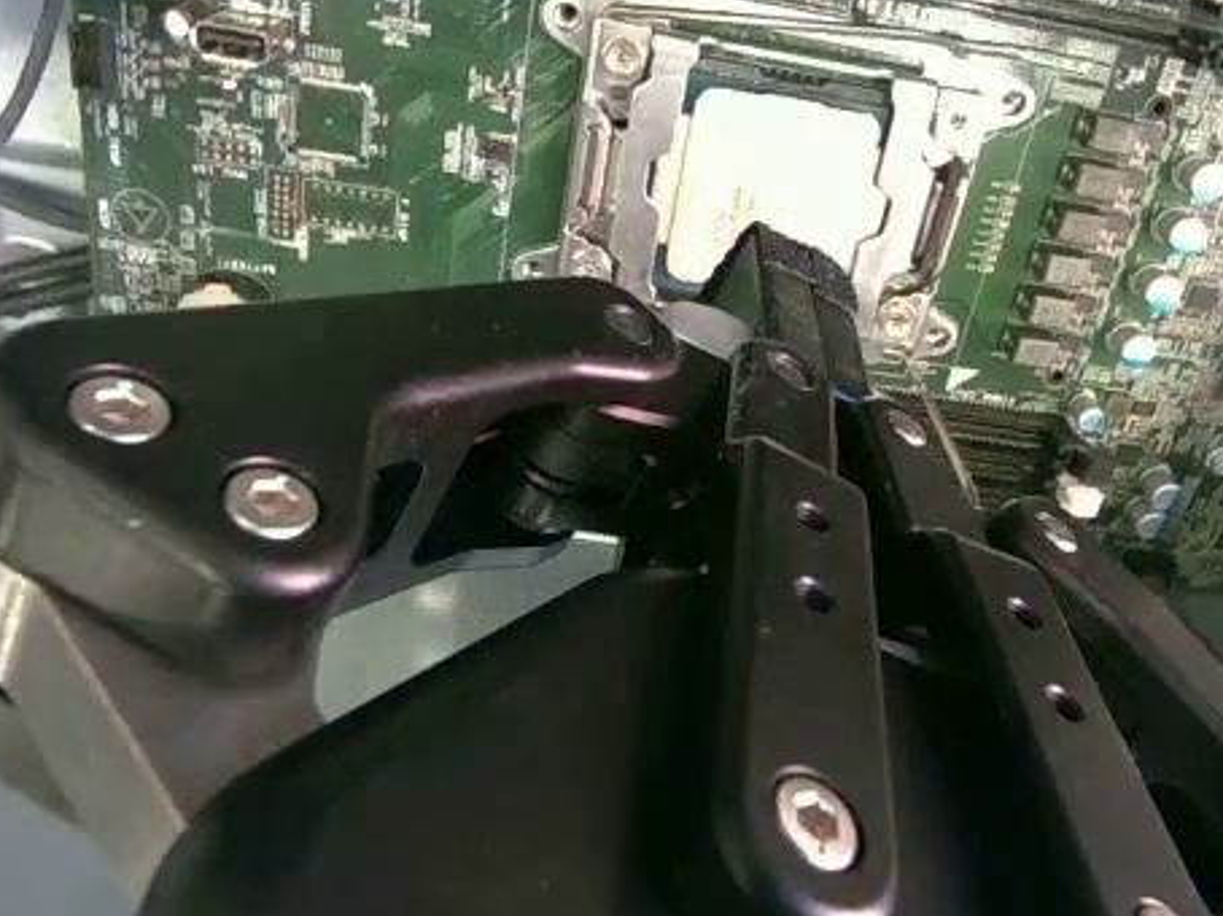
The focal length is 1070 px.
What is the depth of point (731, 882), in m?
0.060
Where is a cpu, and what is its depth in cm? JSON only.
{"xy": [771, 171], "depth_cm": 22.3}
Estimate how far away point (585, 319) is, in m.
0.112
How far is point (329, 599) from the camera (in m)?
0.071
